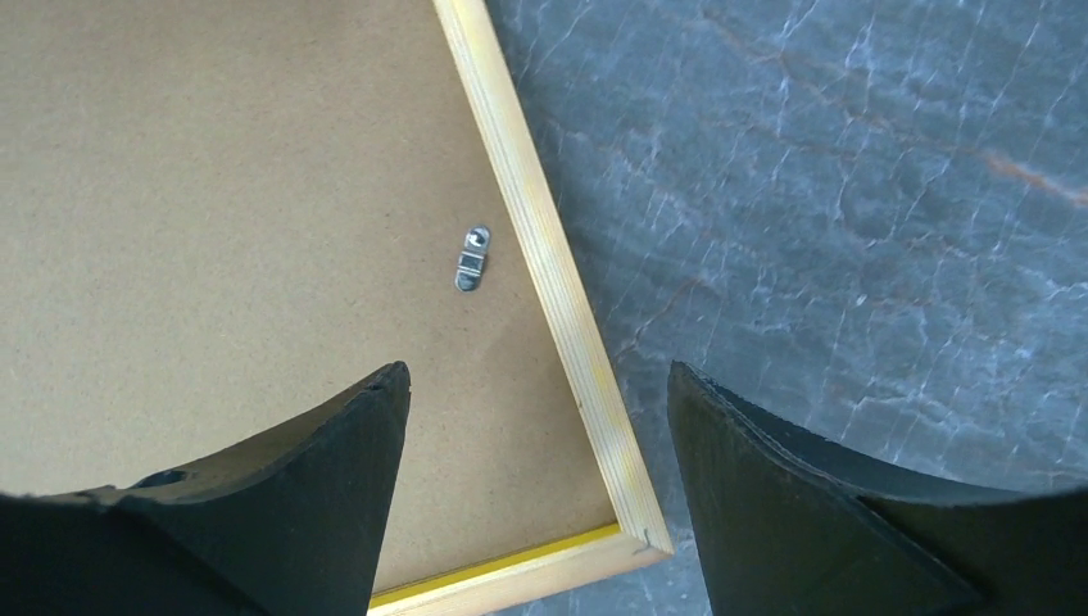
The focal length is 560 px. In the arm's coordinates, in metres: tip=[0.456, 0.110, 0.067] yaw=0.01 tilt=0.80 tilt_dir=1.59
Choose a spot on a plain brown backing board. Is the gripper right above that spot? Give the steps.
Plain brown backing board: at (246, 180)
Where the gripper would land: (539, 346)
Offset right in the picture ≈ -0.104 m
Offset up in the picture ≈ 0.060 m
Picture right, in the arm's axes = (cos(yaw), sin(yaw)) = (cos(0.01), sin(0.01)) = (1.000, 0.010)
Picture up, in the arm's axes = (-sin(yaw), cos(yaw)) = (-0.010, 1.000)
Move = offset right × picture right + offset up × picture up = -0.104 × (1.000, 0.010) + 0.060 × (-0.010, 1.000) = (-0.105, 0.059) m
Target = tip + move = (0.456, 0.110) + (-0.105, 0.059) = (0.351, 0.169) m
Distance to move = √((-0.105)² + 0.059²) = 0.120 m
Lined up (within 0.02 m)? 0.120 ≥ 0.02, so no
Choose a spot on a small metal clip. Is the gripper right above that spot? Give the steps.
Small metal clip: at (477, 240)
Where the gripper would land: (539, 346)
Offset right in the picture ≈ -0.022 m
Offset up in the picture ≈ 0.037 m
Picture right, in the arm's axes = (cos(yaw), sin(yaw)) = (cos(0.01), sin(0.01)) = (1.000, 0.010)
Picture up, in the arm's axes = (-sin(yaw), cos(yaw)) = (-0.010, 1.000)
Move = offset right × picture right + offset up × picture up = -0.022 × (1.000, 0.010) + 0.037 × (-0.010, 1.000) = (-0.022, 0.037) m
Target = tip + move = (0.456, 0.110) + (-0.022, 0.037) = (0.434, 0.147) m
Distance to move = √((-0.022)² + 0.037²) = 0.043 m
Lined up (within 0.02 m)? 0.043 ≥ 0.02, so no
